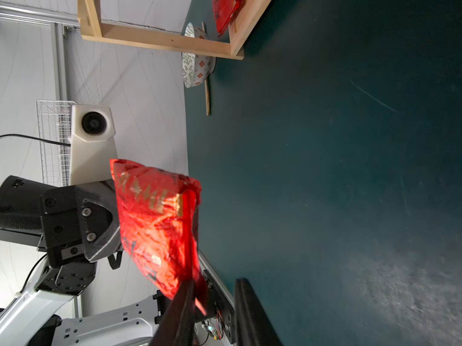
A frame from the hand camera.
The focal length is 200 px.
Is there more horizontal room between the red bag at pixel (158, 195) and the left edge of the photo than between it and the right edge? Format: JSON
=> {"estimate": "no"}
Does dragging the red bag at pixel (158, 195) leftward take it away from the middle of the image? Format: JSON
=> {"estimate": "yes"}
